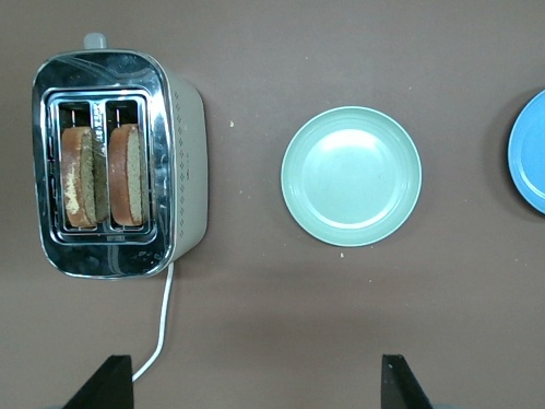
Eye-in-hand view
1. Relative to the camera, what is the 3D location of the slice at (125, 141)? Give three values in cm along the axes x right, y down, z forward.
(-15.9, -6.2, 41.7)
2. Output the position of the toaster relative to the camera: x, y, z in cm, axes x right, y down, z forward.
(-19.6, -12.1, 44.2)
